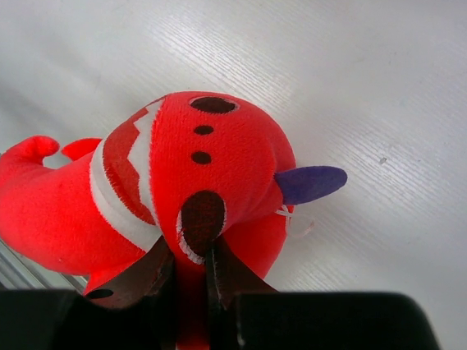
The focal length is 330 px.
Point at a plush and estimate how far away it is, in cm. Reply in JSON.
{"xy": [198, 169], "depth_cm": 12.1}
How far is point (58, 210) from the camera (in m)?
0.16
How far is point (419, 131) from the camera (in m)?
0.25
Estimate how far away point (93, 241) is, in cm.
15.4
